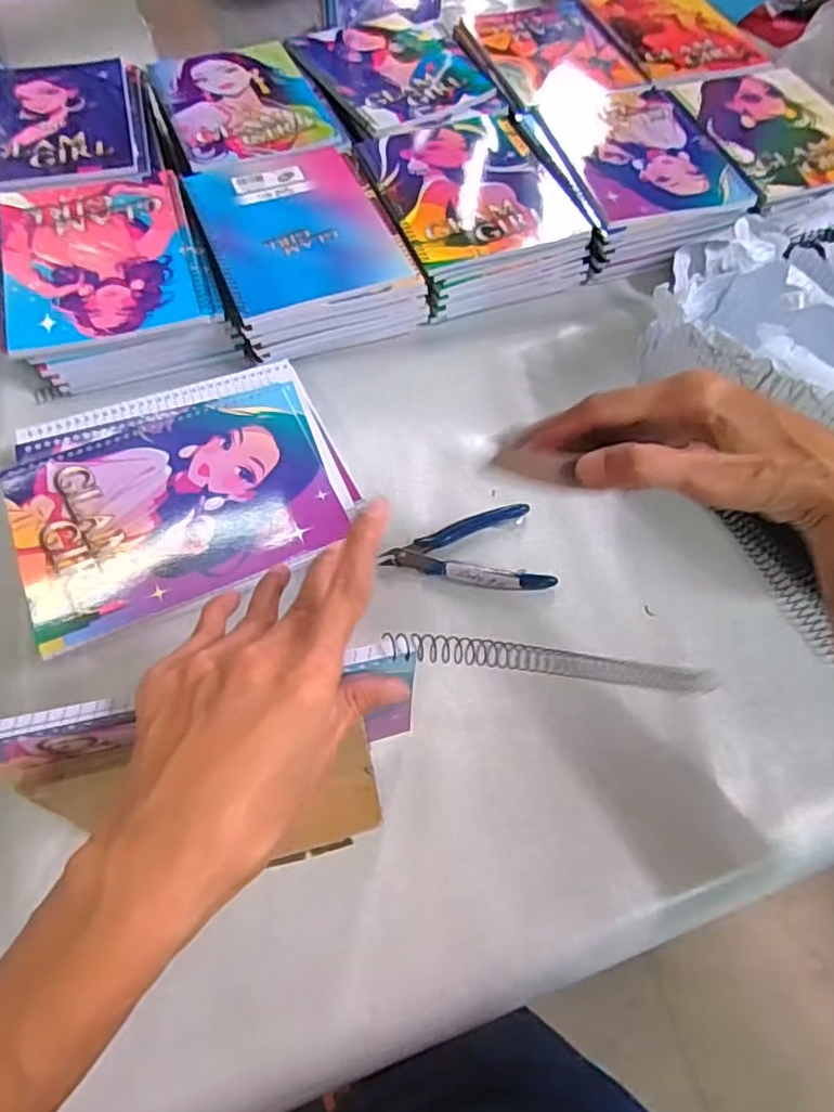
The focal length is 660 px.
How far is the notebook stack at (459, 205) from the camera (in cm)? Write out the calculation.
Endpoints: (441, 121), (523, 301)
True span: about 18.9 cm
Span in pixels = sqrt((523 - 441)^2 + (301 - 121)^2) = 198 px
Distance from the camera = focal length * true span / span in pixels = 660 * 18.9 / 198 = 63.0 cm
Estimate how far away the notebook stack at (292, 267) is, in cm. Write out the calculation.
Endpoints: (267, 158), (343, 348)
True span: about 18.3 cm
Span in pixels = sqrt((343 - 267)^2 + (348 - 158)^2) = 205 px
Distance from the camera = focal length * true span / span in pixels = 660 * 18.3 / 205 = 58.9 cm
